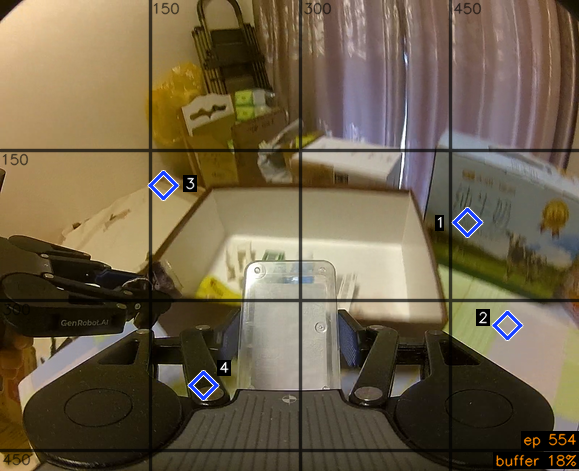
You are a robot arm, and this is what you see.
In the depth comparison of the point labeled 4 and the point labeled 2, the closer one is the point labeled 4.
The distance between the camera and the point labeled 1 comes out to 33.4 cm.
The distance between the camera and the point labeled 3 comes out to 144.6 cm.
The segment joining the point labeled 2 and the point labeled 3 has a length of 164.4 cm.
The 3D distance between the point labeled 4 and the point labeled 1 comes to 40.1 cm.
